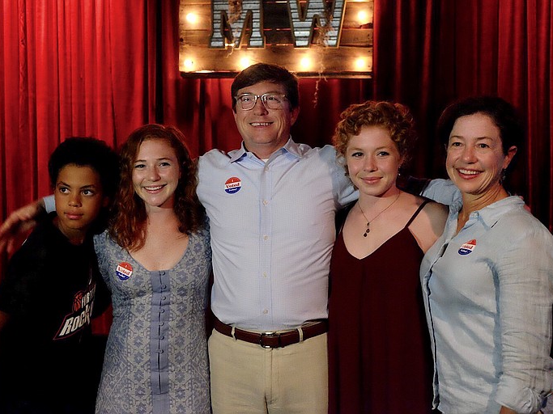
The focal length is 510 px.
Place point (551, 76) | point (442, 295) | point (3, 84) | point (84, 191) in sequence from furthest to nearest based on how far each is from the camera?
point (3, 84) → point (551, 76) → point (84, 191) → point (442, 295)

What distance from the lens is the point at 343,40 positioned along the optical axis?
327 cm

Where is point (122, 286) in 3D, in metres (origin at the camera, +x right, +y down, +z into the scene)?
(-0.57, 0.30, 1.89)

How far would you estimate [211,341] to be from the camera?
80.4 inches

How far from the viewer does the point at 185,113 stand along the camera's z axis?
358 centimetres

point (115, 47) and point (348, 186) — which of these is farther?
point (115, 47)

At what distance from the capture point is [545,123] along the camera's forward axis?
322 cm

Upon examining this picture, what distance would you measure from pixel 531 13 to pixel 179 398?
296 centimetres

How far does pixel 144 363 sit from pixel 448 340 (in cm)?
107

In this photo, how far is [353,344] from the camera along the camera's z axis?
1.81 meters

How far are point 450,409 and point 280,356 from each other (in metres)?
0.62

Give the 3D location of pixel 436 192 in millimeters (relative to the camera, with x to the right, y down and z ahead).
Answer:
(626, -59, 2024)

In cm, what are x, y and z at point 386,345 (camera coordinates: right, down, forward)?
(38, 48, 177)

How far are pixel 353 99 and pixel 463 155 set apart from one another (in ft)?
6.65

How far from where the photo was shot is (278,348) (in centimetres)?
191

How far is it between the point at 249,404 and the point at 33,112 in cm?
281

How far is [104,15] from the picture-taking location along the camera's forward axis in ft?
11.6

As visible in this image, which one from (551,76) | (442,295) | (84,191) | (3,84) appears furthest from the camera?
(3,84)

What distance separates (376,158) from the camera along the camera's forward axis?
6.03 feet

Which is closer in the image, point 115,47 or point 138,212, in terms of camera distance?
point 138,212

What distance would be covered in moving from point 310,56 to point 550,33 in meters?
1.46

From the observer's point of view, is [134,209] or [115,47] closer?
[134,209]

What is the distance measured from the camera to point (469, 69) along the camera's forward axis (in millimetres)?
3267
